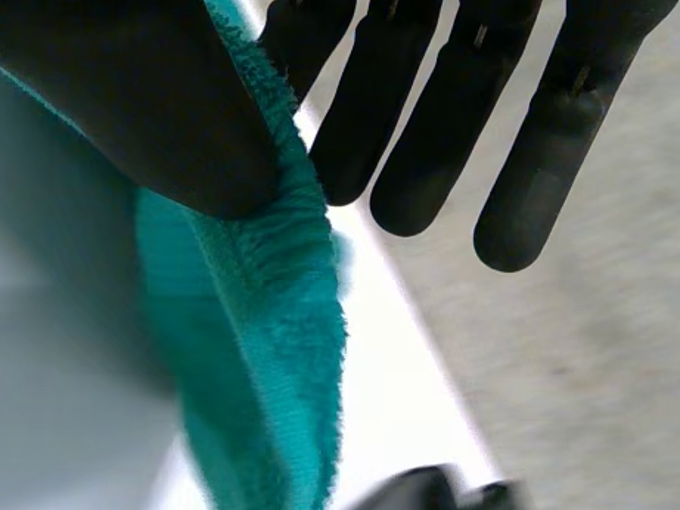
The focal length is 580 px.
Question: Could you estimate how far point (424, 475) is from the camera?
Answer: The depth is 0.348 m.

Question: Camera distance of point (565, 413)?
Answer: About 0.543 m.

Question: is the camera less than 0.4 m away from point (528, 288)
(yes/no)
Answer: No

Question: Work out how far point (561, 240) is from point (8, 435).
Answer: Around 0.457 m.

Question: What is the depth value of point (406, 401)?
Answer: Close to 0.478 m.

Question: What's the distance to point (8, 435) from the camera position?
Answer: Maybe 0.178 m.

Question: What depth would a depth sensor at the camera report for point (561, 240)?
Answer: I'd say 0.517 m.

